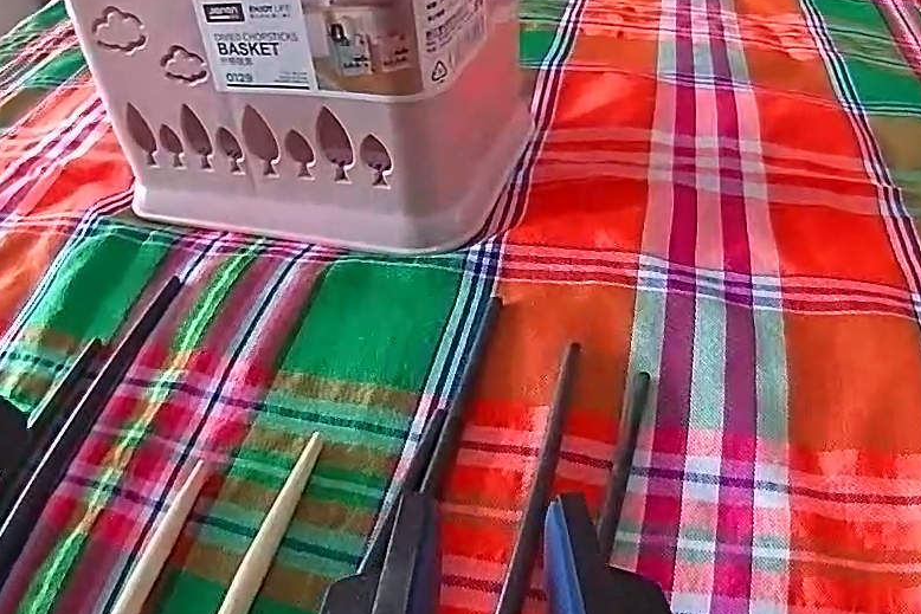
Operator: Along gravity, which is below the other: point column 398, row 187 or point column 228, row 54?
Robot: Point column 398, row 187 is lower.
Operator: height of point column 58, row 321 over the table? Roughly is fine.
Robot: Its height is 0 millimeters.
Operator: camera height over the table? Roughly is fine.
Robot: The camera is at 146 millimeters.
